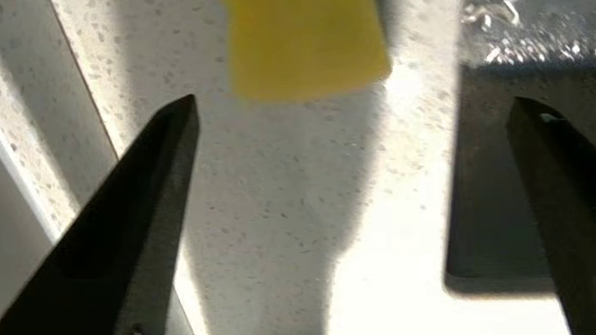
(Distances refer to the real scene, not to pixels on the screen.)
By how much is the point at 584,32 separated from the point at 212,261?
0.341 m

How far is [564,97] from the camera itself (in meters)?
0.423

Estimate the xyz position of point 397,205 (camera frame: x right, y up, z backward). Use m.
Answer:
(0.049, -0.018, -0.265)

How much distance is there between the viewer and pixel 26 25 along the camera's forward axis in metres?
0.191

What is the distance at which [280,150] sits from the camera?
0.813 ft

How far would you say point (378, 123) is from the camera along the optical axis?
9.14 inches

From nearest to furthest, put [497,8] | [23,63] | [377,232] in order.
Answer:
[23,63], [377,232], [497,8]

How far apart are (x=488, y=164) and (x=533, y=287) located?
0.100m

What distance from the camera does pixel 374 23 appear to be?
0.606 feet

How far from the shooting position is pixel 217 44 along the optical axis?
21.3cm

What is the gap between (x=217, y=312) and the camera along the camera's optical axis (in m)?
0.344

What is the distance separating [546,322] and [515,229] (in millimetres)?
56

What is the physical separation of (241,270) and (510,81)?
0.275 m

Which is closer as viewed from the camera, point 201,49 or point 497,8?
point 201,49

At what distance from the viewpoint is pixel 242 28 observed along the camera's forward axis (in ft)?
0.617

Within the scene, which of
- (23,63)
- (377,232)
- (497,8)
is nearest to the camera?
(23,63)

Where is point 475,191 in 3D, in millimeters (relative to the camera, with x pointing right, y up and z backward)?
(119, -15, -363)

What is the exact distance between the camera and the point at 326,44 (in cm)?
18.6

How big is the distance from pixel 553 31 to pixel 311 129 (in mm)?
290

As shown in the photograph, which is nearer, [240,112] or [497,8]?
[240,112]

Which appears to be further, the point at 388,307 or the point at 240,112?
the point at 388,307

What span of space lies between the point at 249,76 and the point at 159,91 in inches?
2.00

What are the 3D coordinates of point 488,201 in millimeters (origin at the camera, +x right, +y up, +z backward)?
(125, -22, -356)
